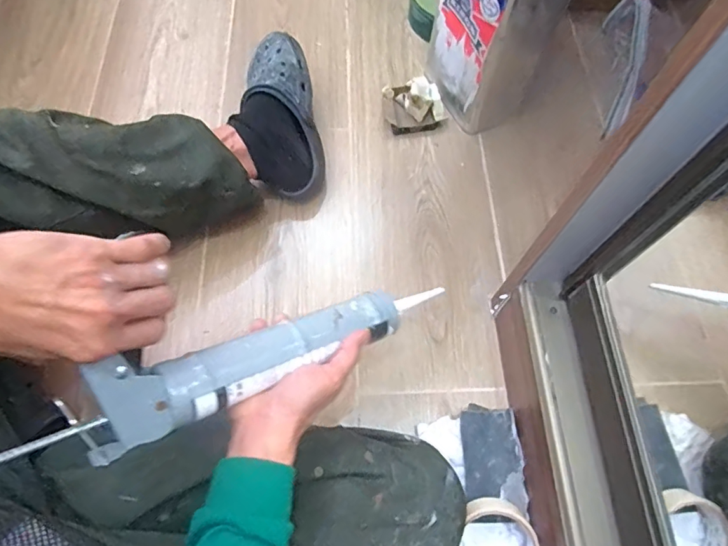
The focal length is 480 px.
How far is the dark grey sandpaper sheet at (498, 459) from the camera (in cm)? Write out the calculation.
Edges: (470, 404), (527, 514)
Actual size: about 13.7 cm
Size in the image = sqrt((527 - 470)^2 + (514 - 404)^2) = 124 px
Distance = focal length * actual size / size in the image = 480 * 13.7 / 124 = 53.0 cm
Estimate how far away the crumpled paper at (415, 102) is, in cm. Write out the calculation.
Edges: (383, 116), (441, 99)
Actual size: about 9.4 cm
Size in the image = sqrt((441 - 383)^2 + (116 - 99)^2) = 60 px
Distance = focal length * actual size / size in the image = 480 * 9.4 / 60 = 75.2 cm
